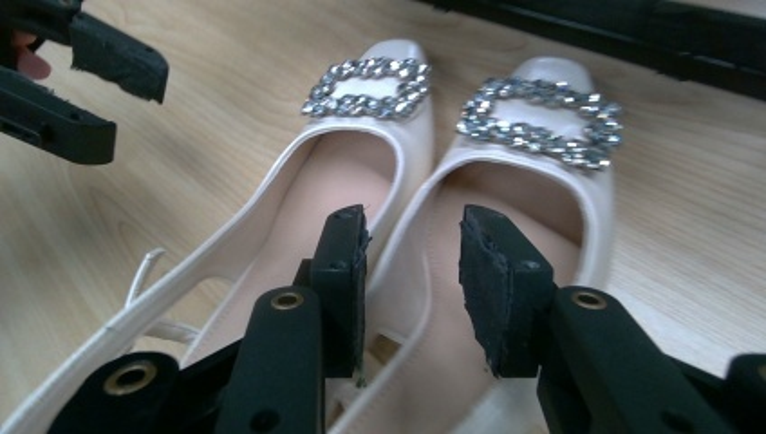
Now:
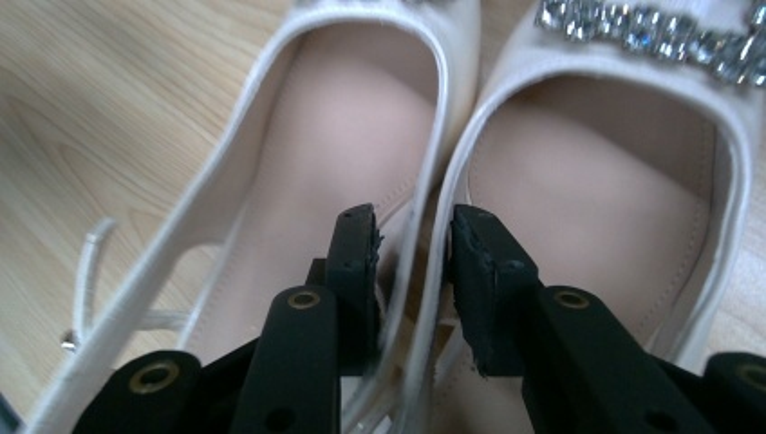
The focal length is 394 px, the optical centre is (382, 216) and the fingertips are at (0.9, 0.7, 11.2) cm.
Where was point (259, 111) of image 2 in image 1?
[277, 189]
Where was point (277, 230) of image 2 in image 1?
[278, 272]
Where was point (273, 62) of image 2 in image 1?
[291, 154]
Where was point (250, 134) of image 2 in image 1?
[268, 206]
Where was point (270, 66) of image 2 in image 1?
[288, 156]
